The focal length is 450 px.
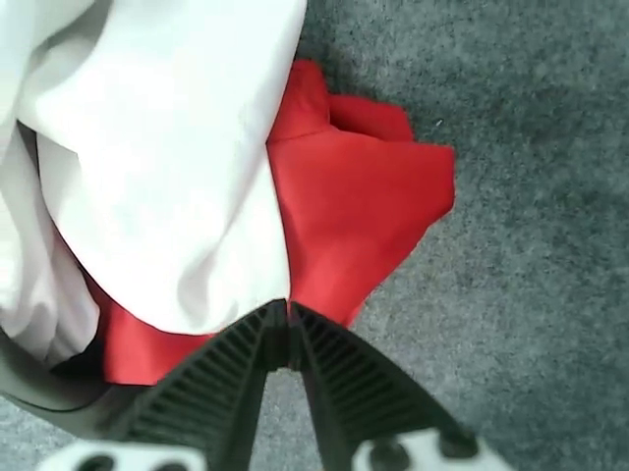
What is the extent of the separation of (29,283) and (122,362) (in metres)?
0.051

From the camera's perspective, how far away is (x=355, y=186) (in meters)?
0.149

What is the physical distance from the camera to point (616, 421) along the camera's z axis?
0.772 ft

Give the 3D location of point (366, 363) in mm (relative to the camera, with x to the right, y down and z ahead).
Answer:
(14, 29, 100)

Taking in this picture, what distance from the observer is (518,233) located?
0.207m

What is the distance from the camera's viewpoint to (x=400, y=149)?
14.8 centimetres

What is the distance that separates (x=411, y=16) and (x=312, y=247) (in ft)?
0.334

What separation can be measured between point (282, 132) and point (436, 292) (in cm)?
11.3

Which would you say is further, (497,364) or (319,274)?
(497,364)

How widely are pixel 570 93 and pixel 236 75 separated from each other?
0.140m

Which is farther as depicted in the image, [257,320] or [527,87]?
[527,87]

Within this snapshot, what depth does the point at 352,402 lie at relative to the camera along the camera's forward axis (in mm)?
88

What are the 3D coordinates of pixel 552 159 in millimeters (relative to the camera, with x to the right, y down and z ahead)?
(108, -32, 196)

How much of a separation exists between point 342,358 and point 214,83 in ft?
0.293

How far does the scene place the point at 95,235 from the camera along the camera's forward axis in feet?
0.467

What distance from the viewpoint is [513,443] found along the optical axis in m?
0.235

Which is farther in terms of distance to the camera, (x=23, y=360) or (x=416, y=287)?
(x=416, y=287)

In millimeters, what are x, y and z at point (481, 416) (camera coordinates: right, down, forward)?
(91, 95, 231)

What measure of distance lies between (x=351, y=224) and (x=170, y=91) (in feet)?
0.231

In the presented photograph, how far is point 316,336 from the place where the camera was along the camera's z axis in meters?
0.110

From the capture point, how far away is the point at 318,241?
15.3 cm
